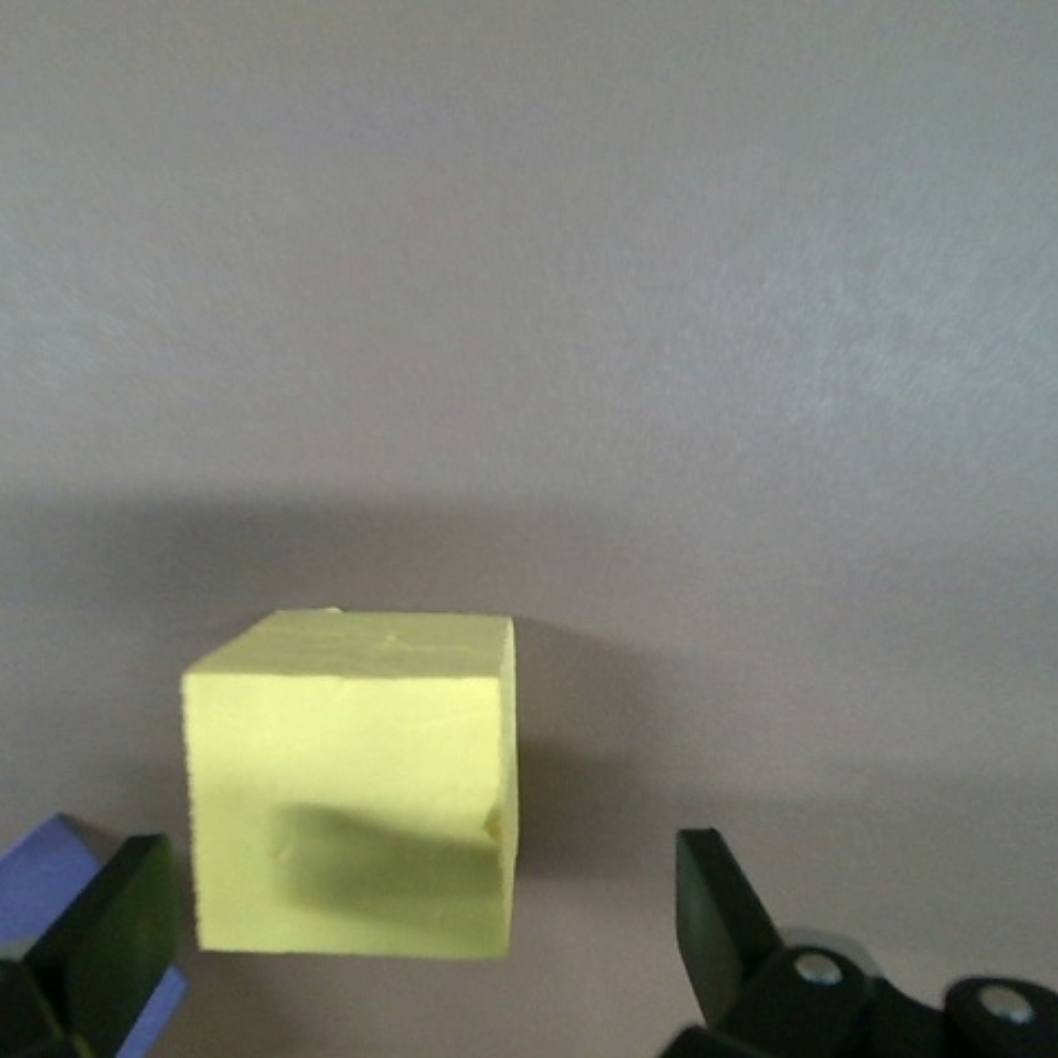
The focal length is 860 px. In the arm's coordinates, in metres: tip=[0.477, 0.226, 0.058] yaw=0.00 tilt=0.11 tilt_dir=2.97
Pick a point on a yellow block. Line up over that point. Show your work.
Yellow block: at (351, 781)
Spot straight below the gripper: (428, 839)
Error right in the image ≈ -0.015 m
Error up in the image ≈ 0.011 m
Image right, in the arm's axes = (cos(yaw), sin(yaw)) = (cos(0.00), sin(0.00)) = (1.000, 0.000)
Image up, in the arm's axes = (-sin(yaw), cos(yaw)) = (0.000, 1.000)
Move = error right * image right + error up * image up = -0.015 * (1.000, 0.000) + 0.011 * (0.000, 1.000) = (-0.015, 0.011) m
Target = tip + move = (0.477, 0.226) + (-0.015, 0.011) = (0.462, 0.237) m
Distance to move = sqrt((-0.015)^2 + 0.011^2) = 0.019 m
Lined up before the move (within 0.02 m)? 0.019 < 0.02, so yes
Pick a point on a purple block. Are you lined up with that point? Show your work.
Purple block: at (18, 904)
Spot straight below the gripper: (428, 839)
Error right in the image ≈ -0.109 m
Error up in the image ≈ -0.036 m
Image right, in the arm's axes = (cos(yaw), sin(yaw)) = (cos(0.00), sin(0.00)) = (1.000, 0.000)
Image up, in the arm's axes = (-sin(yaw), cos(yaw)) = (0.000, 1.000)
Move = error right * image right + error up * image up = -0.109 * (1.000, 0.000) + (-0.036) * (0.000, 1.000) = (-0.109, -0.036) m
Target = tip + move = (0.477, 0.226) + (-0.109, -0.036) = (0.368, 0.190) m
Distance to move = sqrt((-0.109)^2 + (-0.036)^2) = 0.115 m
Lined up (within 0.02 m)? 0.115 >= 0.02, so no
